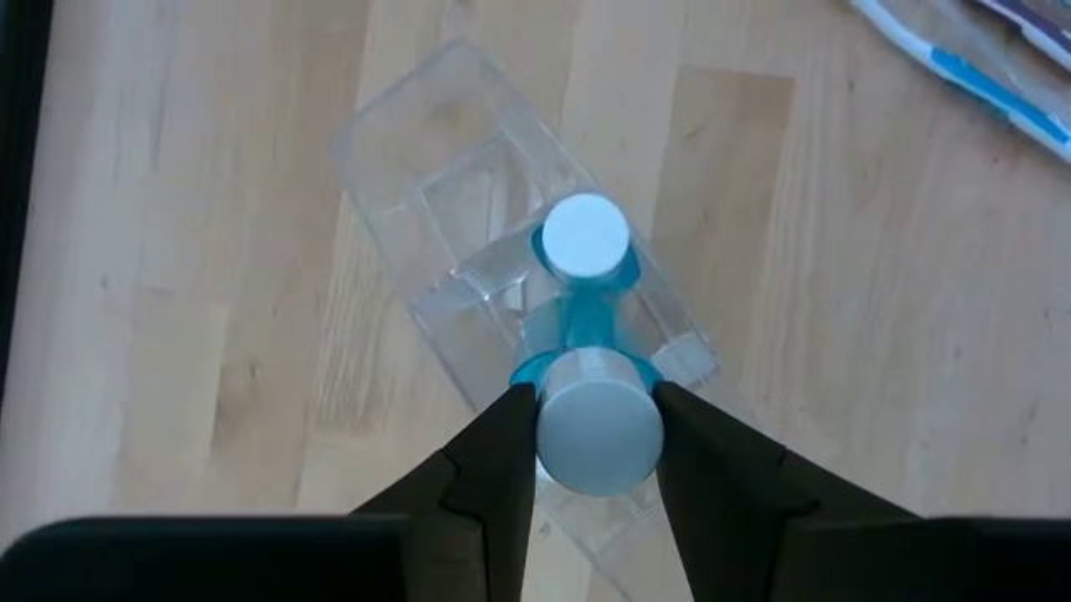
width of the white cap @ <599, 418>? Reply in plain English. The width of the white cap @ <599, 418> is 20 millimetres.
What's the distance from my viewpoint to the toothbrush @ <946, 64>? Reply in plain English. The toothbrush @ <946, 64> is at a depth of 210 millimetres.
